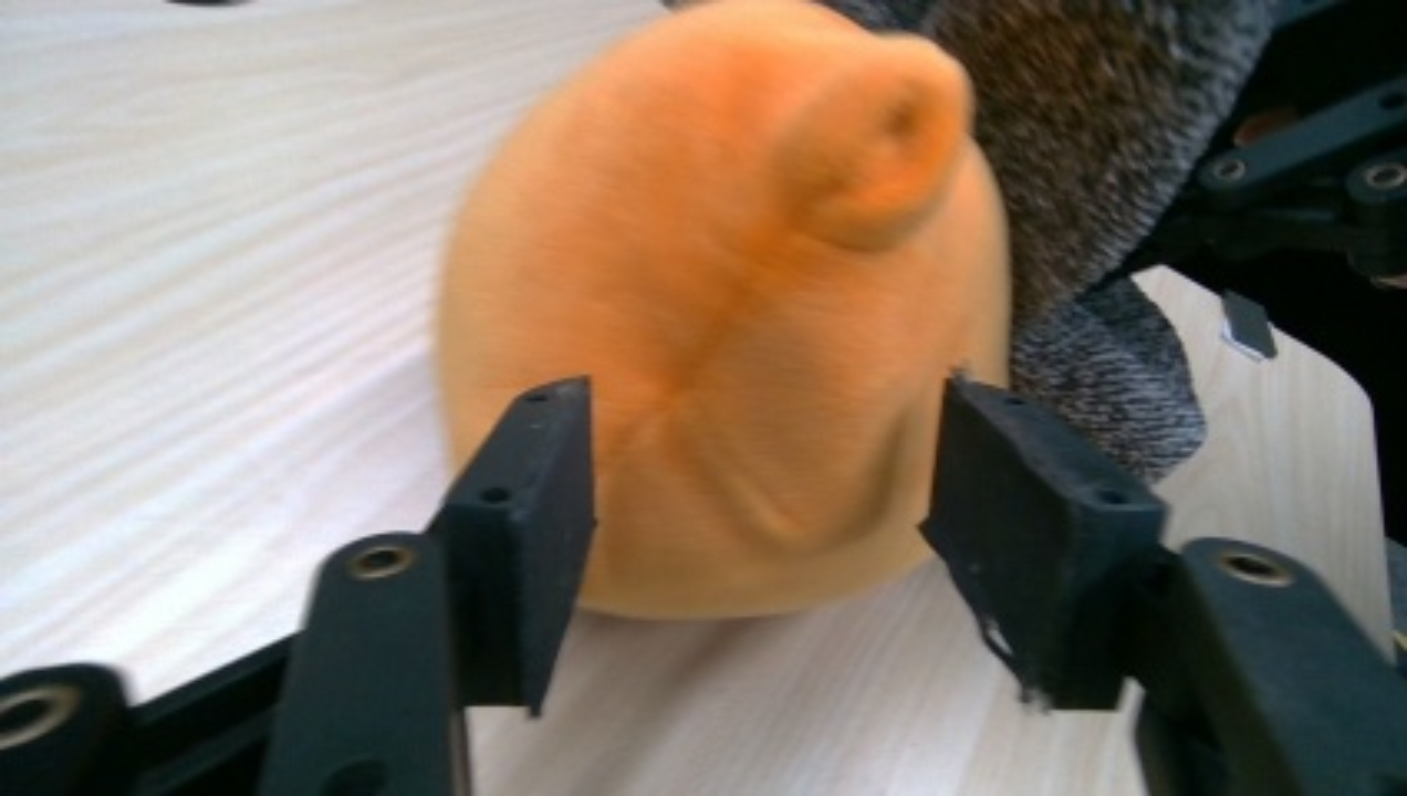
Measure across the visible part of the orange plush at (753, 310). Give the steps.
Real span ≈ 9.0 cm
Opposite edges: (439, 310), (1007, 310)
Apparent span = 1007 − 439 = 568 px
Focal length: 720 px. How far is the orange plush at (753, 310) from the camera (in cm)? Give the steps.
Distance = focal length × real span / apparent span = 720 × 9.0 / 568 = 11.4 cm
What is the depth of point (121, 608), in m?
0.146
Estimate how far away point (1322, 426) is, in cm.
31.3
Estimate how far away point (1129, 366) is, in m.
0.152
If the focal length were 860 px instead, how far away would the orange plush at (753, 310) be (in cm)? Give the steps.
Distance = focal length × real span / apparent span = 860 × 9.0 / 568 = 13.6 cm
